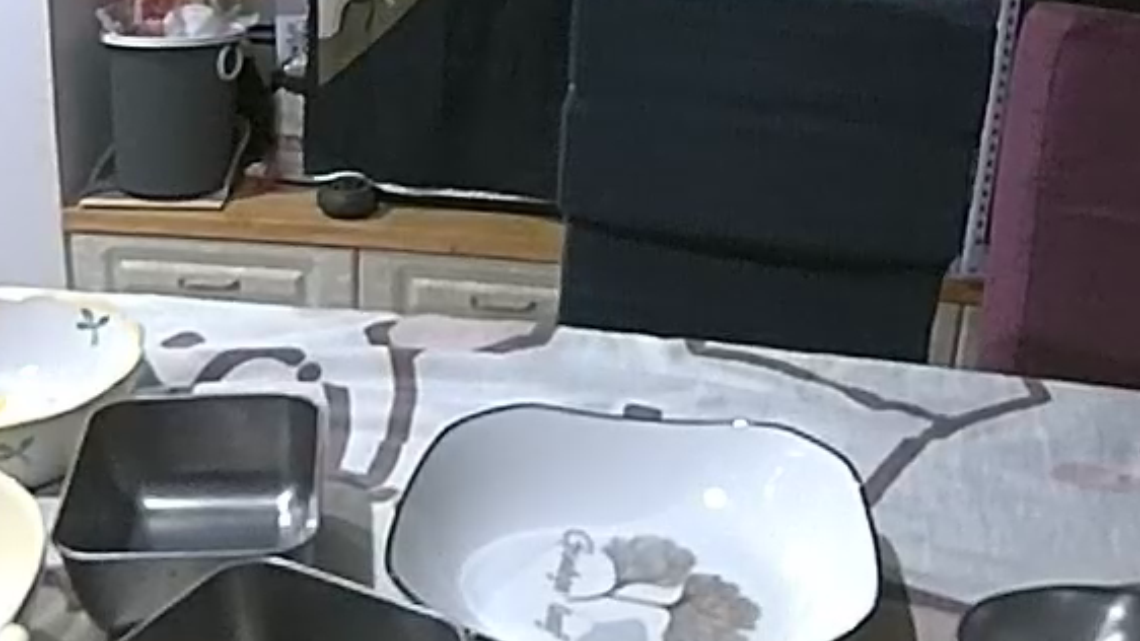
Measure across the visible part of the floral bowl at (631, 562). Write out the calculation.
Physical size ≈ 20.0 cm
Opposite edges: (386, 537), (879, 578)
Size in pixels = √((879 − 386)² + (578 − 537)²) = 495 px
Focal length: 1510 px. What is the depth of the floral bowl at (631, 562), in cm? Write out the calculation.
Depth = focal length × physical size ÷ size in pixels = 1510 × 20.0 ÷ 495 = 61.0 cm
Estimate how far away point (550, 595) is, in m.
0.625
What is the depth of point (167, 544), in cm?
64.3
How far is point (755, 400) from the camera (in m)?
0.786
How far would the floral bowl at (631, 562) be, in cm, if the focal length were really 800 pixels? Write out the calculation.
Depth = focal length × physical size ÷ size in pixels = 800 × 20.0 ÷ 495 = 32.3 cm
